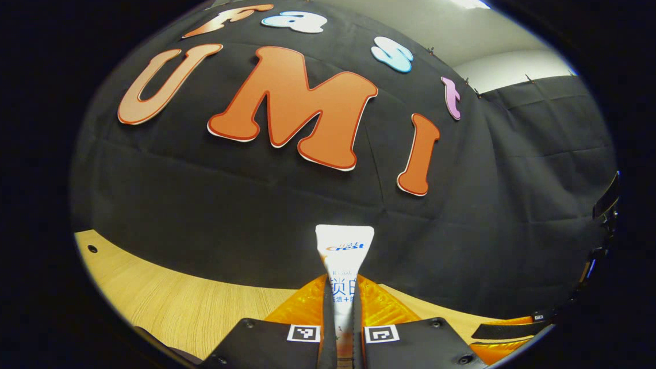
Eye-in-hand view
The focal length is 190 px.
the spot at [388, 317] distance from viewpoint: 62 mm
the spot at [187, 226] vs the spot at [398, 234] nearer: the spot at [187, 226]
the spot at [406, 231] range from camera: 577 mm
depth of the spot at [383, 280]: 585 mm
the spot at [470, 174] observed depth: 626 mm
